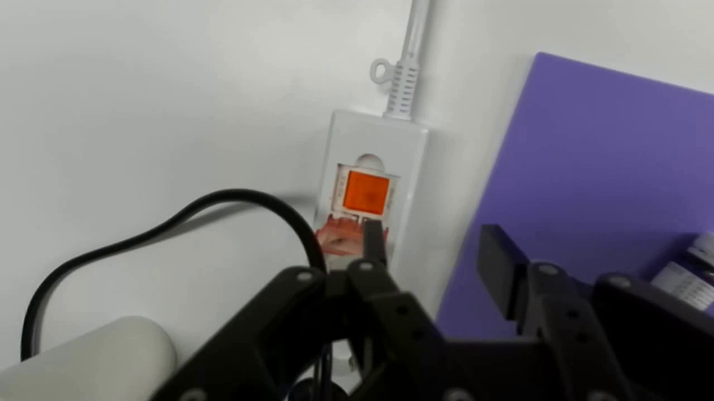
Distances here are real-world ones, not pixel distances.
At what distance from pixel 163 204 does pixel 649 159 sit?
0.290 meters

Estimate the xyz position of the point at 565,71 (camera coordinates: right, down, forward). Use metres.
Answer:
(0.107, -0.068, 0.212)

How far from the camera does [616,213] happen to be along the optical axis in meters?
0.220

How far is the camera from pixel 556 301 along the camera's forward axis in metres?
0.101

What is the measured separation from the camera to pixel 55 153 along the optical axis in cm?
28.4

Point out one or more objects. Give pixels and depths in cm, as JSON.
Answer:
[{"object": "orange switch", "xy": [366, 192], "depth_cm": 21.3}]

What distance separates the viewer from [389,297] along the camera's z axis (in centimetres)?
10.2

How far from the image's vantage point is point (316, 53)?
236mm

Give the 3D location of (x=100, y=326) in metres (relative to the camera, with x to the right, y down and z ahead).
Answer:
(-0.194, 0.093, 0.308)

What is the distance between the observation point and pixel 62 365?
0.764ft

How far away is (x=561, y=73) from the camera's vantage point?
0.699 feet

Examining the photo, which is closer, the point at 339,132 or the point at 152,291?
the point at 339,132

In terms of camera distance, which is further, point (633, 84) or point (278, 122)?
point (278, 122)

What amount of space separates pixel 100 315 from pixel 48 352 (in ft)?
0.198

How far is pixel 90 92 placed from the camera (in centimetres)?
26.9

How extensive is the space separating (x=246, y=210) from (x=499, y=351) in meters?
0.204

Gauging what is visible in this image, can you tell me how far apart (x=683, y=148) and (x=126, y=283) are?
1.162 feet

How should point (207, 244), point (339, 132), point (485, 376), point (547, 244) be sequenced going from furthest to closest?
point (207, 244) → point (547, 244) → point (339, 132) → point (485, 376)
